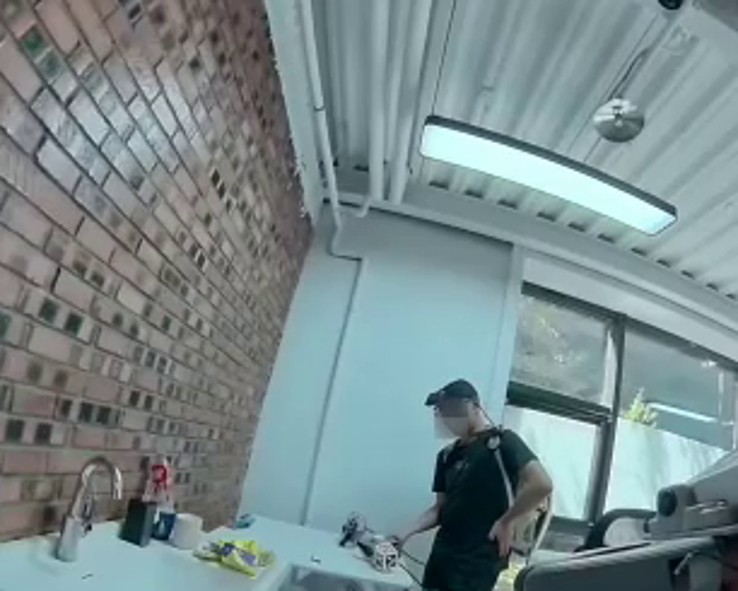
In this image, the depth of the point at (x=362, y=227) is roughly 2.50 metres.
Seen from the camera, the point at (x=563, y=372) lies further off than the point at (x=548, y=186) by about 0.80 metres.
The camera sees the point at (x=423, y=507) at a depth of 1.76 metres.
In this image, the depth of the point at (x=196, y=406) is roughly 1.29 metres.
